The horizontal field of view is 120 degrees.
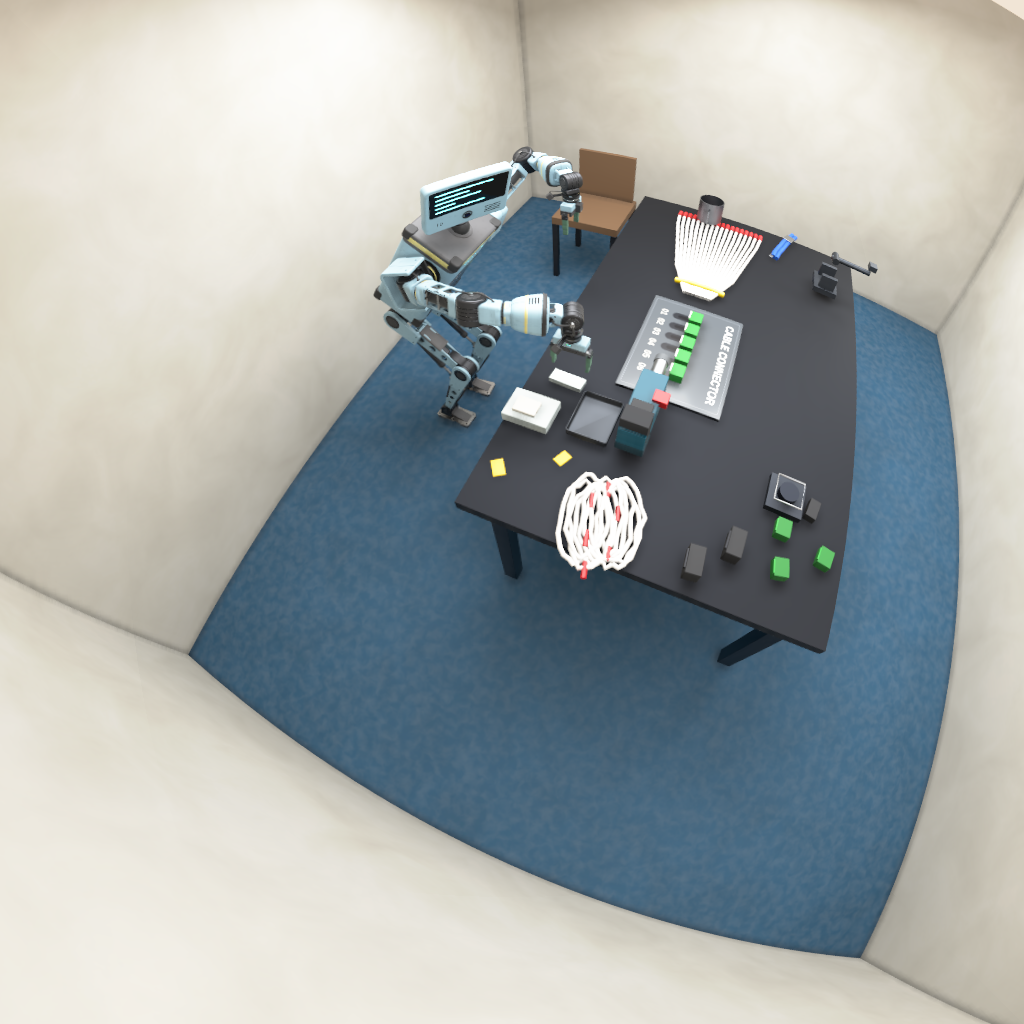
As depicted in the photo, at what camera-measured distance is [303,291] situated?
6.501 feet

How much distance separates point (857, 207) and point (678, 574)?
3.165m

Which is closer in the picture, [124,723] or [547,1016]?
[547,1016]

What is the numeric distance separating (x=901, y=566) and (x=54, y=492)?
370.1cm

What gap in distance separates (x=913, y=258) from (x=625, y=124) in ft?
7.617

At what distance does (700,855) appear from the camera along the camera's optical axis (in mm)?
1526

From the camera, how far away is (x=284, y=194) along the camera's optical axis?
5.257 ft

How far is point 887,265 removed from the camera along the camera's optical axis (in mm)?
2547

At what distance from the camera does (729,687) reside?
1.831 m

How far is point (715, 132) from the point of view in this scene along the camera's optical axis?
2.446 meters

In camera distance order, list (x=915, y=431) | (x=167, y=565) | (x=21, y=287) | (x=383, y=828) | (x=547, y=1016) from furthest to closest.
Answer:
1. (x=915, y=431)
2. (x=167, y=565)
3. (x=383, y=828)
4. (x=21, y=287)
5. (x=547, y=1016)

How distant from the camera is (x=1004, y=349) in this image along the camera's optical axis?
1752mm

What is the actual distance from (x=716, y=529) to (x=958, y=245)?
10.622 feet

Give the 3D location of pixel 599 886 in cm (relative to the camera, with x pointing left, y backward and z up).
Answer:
(-34.4, -151.3, -147.1)

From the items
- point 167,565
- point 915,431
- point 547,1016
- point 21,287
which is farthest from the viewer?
point 915,431

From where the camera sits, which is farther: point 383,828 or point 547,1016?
point 383,828

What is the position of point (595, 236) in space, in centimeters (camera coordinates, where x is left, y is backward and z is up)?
(-62.9, -325.8, 207.5)

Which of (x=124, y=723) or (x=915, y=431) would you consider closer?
(x=124, y=723)

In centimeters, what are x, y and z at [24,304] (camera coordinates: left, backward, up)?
(145.6, -84.4, 62.0)

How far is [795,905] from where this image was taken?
1346mm

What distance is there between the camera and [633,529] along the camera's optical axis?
1.391 meters

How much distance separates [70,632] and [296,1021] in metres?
1.456

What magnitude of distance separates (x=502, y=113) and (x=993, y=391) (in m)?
3.698
